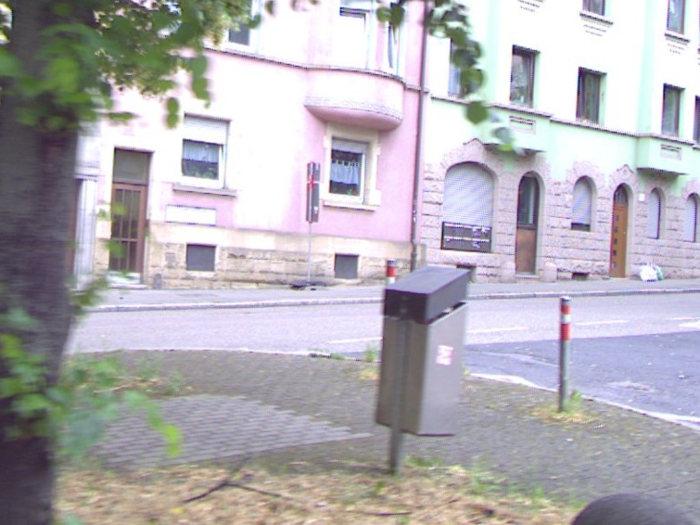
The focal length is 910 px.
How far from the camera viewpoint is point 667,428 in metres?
7.15

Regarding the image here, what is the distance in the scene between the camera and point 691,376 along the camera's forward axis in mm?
9644

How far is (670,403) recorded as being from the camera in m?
8.09

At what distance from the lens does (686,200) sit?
33699 mm

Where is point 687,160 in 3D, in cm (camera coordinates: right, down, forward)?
(1186, -343, 3338)

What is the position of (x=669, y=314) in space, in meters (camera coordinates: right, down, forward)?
(5.37, 0.77, 16.01)

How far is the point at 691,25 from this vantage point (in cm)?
3356

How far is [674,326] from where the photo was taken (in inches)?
548

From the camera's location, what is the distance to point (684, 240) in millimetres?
33456

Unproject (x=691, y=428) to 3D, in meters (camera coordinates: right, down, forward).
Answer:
(2.52, 1.12, 7.12)

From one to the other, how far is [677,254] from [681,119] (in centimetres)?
455

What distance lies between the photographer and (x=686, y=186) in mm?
33414

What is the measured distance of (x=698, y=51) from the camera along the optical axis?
33506 mm
